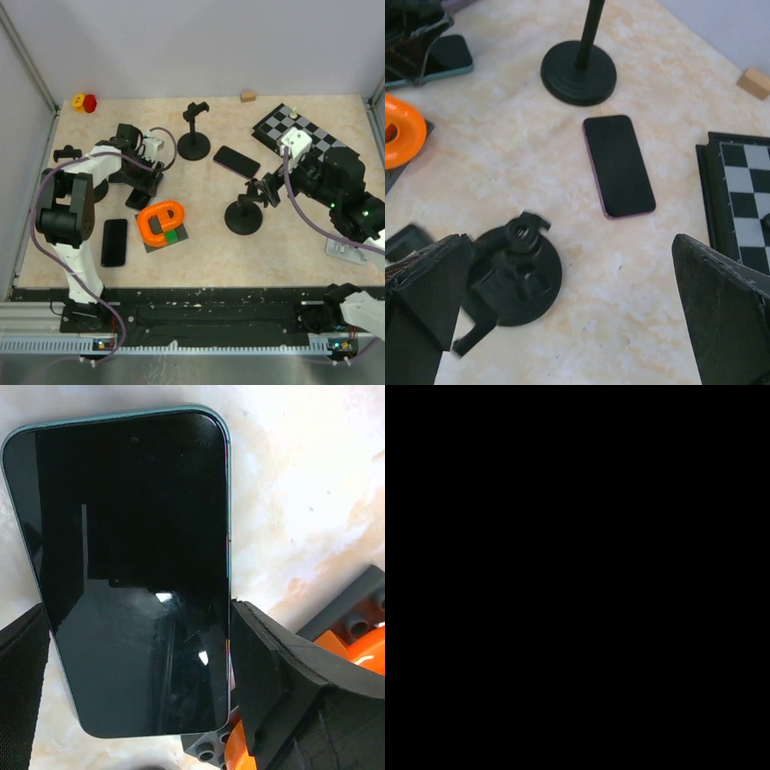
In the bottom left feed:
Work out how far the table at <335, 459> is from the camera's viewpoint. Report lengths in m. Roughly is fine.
That's 0.13 m.
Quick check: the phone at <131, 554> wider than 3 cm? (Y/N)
Y
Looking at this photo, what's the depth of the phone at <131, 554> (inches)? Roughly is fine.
Maybe 5 in.
